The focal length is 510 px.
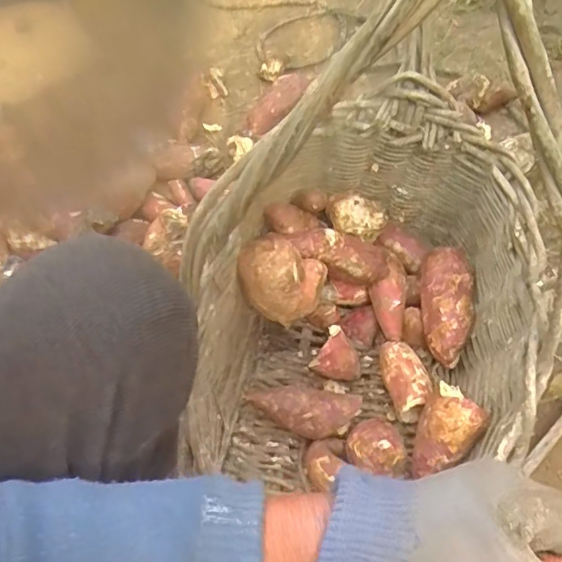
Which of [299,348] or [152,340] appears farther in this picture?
[299,348]

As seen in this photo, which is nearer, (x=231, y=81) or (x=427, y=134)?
(x=427, y=134)

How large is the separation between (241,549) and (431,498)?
90 millimetres

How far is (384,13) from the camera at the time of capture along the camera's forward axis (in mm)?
287

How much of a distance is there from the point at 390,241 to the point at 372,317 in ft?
0.379

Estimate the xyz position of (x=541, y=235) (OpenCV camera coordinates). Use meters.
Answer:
(0.261, -0.045, 0.516)

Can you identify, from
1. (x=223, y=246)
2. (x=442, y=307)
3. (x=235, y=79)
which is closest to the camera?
(x=223, y=246)

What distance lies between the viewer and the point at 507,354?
21.82 inches

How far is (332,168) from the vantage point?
674mm

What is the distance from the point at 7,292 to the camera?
28.8 cm

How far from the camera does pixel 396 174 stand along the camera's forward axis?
669 mm

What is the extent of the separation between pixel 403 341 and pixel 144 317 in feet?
1.521

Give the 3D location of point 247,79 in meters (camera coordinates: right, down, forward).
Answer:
(-0.067, -0.408, 1.039)

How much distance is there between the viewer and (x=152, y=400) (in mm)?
307

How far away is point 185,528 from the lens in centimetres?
24.9

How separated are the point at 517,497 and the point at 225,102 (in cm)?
99.9

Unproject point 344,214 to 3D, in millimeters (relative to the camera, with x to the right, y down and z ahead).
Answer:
(83, -87, 669)

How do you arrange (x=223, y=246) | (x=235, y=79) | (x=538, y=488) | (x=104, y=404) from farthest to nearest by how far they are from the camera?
1. (x=235, y=79)
2. (x=223, y=246)
3. (x=104, y=404)
4. (x=538, y=488)

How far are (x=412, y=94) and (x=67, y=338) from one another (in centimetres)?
44.2

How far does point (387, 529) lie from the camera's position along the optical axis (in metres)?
0.233

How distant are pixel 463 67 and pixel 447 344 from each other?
663 millimetres

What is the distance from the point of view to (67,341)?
273mm

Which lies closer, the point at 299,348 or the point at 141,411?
the point at 141,411
